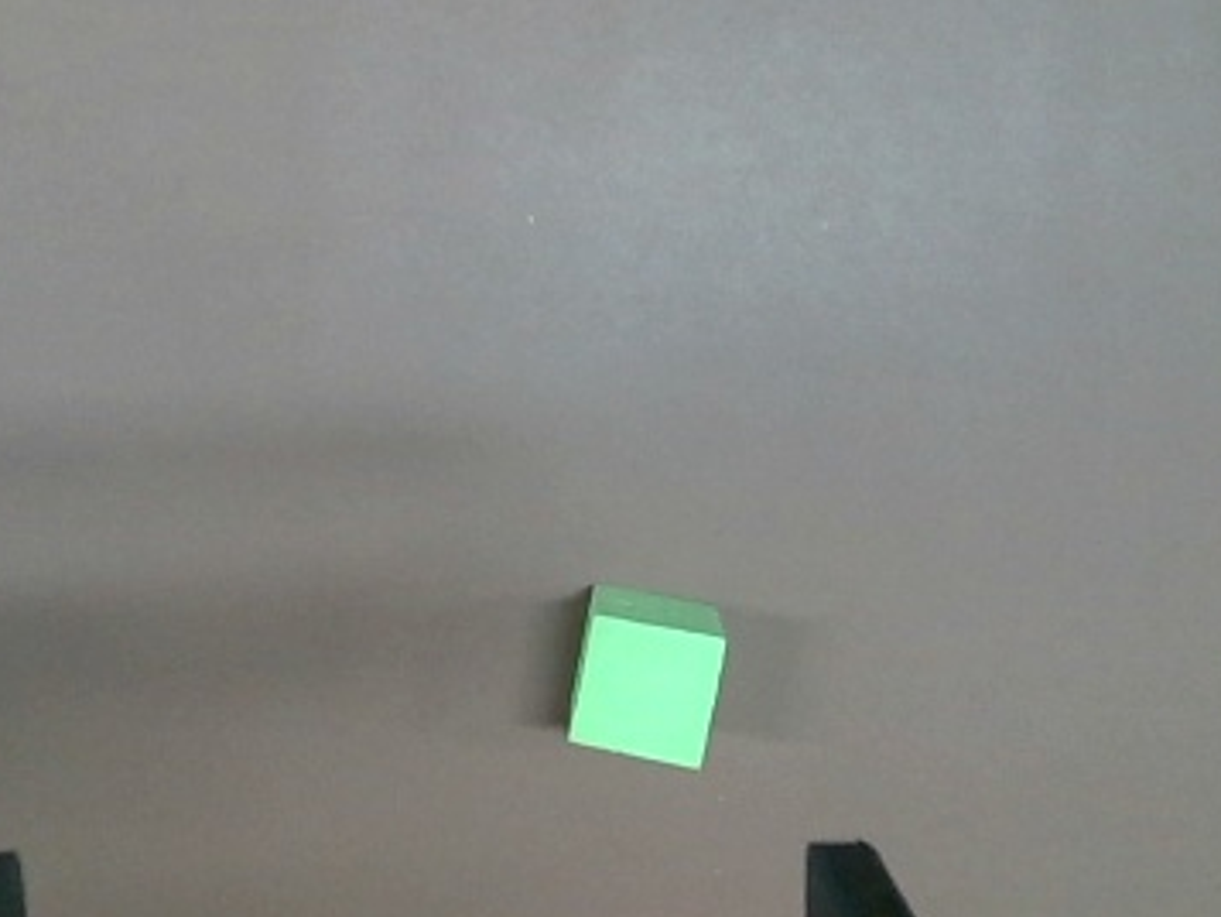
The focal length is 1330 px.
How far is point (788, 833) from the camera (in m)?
0.643
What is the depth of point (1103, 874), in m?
0.642
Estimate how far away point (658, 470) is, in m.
0.630
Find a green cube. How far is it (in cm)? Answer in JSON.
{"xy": [654, 651], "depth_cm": 58.2}
